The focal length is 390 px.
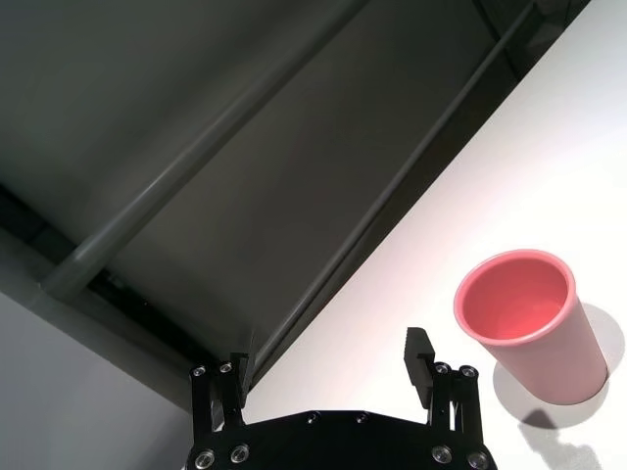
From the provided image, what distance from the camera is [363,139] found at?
104.1cm

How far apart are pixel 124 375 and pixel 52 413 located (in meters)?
0.079

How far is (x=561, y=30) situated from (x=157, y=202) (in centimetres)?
107.4

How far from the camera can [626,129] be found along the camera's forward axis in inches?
14.28

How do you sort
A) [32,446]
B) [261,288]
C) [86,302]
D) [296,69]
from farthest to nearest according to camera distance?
[261,288], [296,69], [86,302], [32,446]

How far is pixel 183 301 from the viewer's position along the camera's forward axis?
2.761 ft

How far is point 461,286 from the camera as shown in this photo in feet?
0.809

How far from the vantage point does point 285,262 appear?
945mm

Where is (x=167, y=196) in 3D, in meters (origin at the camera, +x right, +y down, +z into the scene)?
(-0.226, -0.060, 0.604)

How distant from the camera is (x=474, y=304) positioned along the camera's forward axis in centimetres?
24.5

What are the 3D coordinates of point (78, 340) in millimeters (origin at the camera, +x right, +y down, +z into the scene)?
(-268, 123, 441)

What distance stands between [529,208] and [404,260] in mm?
140

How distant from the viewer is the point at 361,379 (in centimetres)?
36.1

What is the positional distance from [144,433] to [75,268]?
243 millimetres

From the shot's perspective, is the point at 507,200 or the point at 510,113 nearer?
the point at 507,200

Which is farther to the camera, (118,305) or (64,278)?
(118,305)

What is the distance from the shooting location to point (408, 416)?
300mm

